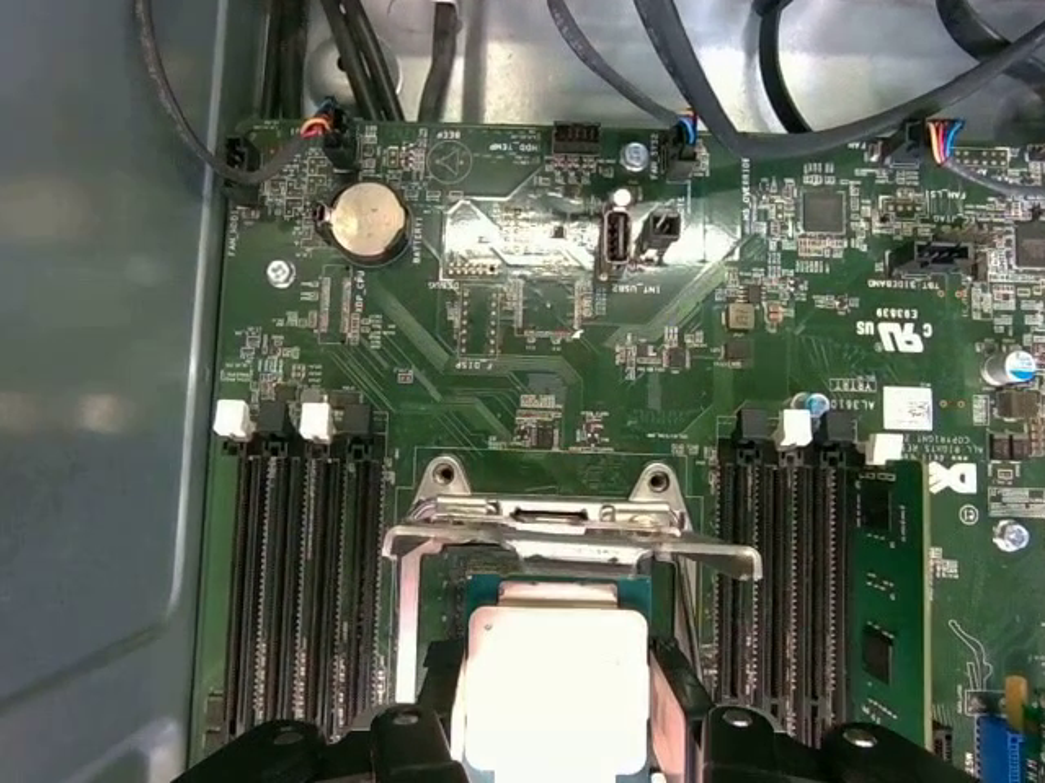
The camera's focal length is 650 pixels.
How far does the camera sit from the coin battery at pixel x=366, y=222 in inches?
6.7 inches
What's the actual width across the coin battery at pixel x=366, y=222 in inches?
0.9 inches
